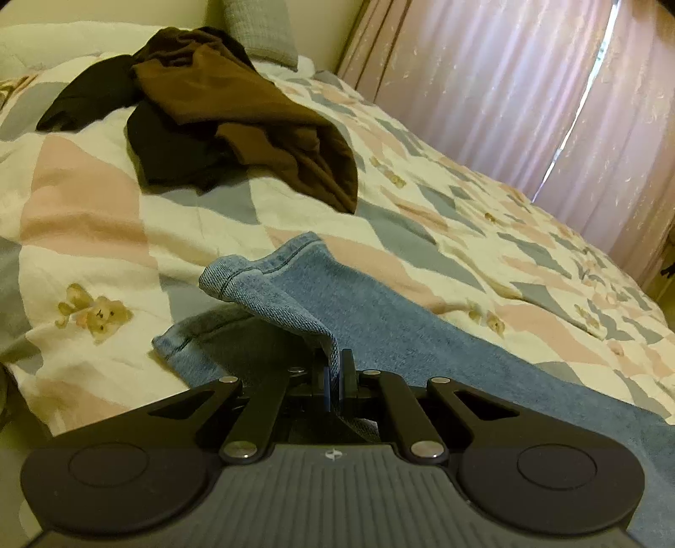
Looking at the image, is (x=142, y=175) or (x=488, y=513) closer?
(x=488, y=513)

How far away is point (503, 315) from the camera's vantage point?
1.075 ft

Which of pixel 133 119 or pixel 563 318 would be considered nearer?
pixel 133 119

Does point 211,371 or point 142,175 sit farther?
point 142,175

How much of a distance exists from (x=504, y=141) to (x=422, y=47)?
762 millimetres

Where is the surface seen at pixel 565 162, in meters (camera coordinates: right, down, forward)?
(1.398, -0.742, 1.423)

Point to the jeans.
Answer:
(379, 320)

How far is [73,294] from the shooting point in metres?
0.152

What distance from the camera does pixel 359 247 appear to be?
300mm

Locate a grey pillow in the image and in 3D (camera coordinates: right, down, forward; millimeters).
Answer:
(262, 30), at (-249, -877, 804)

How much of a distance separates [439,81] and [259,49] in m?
1.197

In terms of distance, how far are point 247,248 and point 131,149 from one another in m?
0.170

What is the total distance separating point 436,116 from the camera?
1654mm

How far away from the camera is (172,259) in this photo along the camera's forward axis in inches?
8.32

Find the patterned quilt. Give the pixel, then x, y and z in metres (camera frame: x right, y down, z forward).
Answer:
(484, 219), at (0.344, -0.149, 0.655)

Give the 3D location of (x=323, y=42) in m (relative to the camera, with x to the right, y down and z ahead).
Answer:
(-0.065, -1.419, 1.454)

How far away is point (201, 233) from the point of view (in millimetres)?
240

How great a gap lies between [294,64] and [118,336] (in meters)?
1.305

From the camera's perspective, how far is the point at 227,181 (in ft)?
0.963

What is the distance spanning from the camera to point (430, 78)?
1541mm
